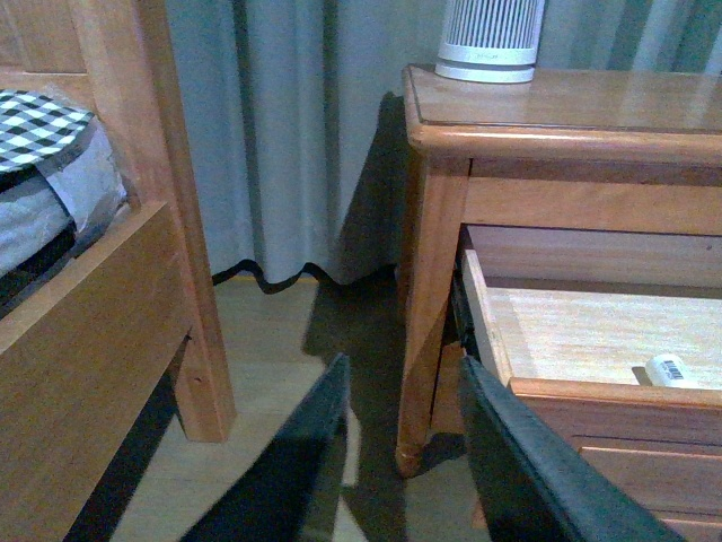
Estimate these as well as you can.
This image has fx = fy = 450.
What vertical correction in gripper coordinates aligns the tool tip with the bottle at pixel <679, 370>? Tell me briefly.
Move the gripper 0.163 metres down.
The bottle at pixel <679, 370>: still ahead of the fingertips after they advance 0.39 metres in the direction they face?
no
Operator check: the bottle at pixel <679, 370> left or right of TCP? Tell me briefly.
I'd say right.
